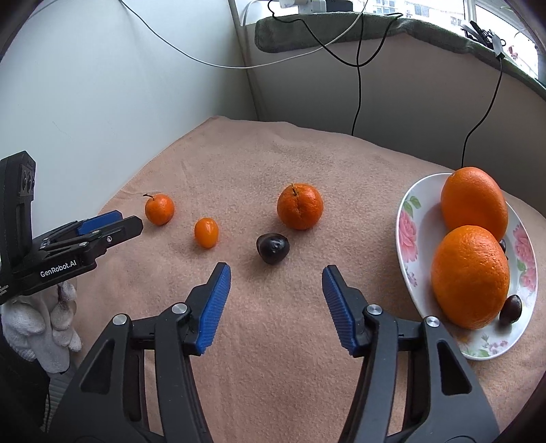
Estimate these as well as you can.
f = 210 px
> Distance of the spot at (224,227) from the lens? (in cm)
20.6 cm
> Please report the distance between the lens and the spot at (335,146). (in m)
0.255 m
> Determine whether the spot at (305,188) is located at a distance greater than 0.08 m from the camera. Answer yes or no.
yes
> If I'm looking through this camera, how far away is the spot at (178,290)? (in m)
0.165 m
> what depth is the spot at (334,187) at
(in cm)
21.3 cm
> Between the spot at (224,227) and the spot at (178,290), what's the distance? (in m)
0.077 m
